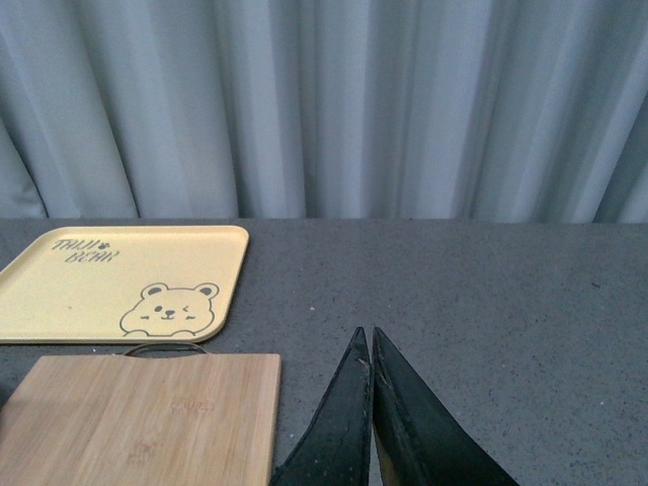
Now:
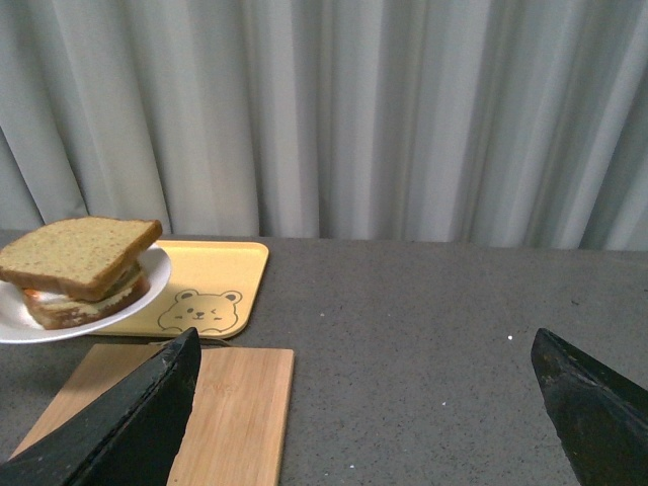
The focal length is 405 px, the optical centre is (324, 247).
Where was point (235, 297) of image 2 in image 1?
[211, 290]
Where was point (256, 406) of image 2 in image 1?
[236, 429]
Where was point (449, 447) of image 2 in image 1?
hidden
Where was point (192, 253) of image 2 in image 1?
[162, 240]
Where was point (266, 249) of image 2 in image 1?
[246, 233]
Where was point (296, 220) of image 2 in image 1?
[279, 201]
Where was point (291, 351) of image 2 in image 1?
[276, 356]
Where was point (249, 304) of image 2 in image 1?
[227, 298]
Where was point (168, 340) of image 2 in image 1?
[131, 348]
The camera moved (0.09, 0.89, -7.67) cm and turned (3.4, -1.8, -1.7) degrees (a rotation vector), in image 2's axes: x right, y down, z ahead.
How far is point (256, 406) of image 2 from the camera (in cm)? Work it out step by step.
In image 1: (236, 429)
Lens distortion: small
Corrected for the turn = (236, 429) rotated by (-3.4, 1.8, 1.7) degrees = (241, 455)
Parallax in y = 455 − 406 = 49 px
Pixels from centre = 455 − 247 = 208 px
Depth = (focal length × move down − pixels from centre × move ahead) / parallax = (405 × 0.89 − 208 × (-7.67)) / 49 = (360.45 − (-1595.36)) / 49 = 1955.81 / 49 = 39.9 cm
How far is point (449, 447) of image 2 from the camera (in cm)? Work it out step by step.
In image 1: hidden, so can't triangulate
Estimated depth ≈ 37.7 cm
